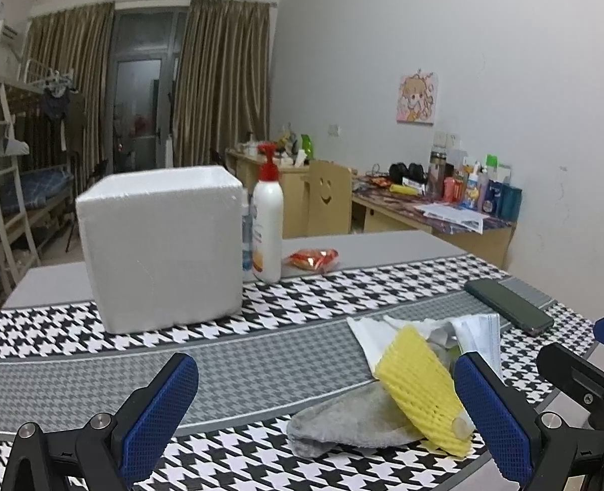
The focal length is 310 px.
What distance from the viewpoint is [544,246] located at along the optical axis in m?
0.965

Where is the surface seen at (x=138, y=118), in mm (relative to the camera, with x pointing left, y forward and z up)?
(2034, 3220, 1589)

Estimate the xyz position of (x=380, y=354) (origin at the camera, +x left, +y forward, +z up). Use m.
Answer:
(-0.082, 0.306, -0.116)

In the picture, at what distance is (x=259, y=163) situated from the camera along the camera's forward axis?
2.342 metres

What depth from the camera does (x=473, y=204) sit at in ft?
3.805

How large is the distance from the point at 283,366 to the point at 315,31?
3.086 m

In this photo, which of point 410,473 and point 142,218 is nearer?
point 410,473

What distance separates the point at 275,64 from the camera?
133.10 inches

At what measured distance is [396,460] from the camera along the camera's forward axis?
18.7 centimetres

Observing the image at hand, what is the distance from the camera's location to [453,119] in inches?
52.36

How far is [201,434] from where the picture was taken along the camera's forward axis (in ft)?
0.669

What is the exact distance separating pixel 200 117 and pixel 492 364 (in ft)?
12.599

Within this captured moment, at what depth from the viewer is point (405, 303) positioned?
1.380ft

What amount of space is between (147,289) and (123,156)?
3.831 meters

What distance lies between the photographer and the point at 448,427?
0.193 metres

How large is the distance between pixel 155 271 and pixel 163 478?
8.06 inches

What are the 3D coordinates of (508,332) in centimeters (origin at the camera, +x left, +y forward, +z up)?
(-28.8, 35.1, -11.8)

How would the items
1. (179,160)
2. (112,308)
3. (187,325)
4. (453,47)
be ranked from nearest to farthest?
(112,308)
(187,325)
(453,47)
(179,160)

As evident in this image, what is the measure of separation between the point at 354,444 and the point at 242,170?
2.909 meters

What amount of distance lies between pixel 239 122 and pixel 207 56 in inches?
38.30

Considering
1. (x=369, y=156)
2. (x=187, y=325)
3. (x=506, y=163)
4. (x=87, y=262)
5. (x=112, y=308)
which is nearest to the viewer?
(x=87, y=262)

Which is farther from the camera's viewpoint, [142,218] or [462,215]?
[462,215]

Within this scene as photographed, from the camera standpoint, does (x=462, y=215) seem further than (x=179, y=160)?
No
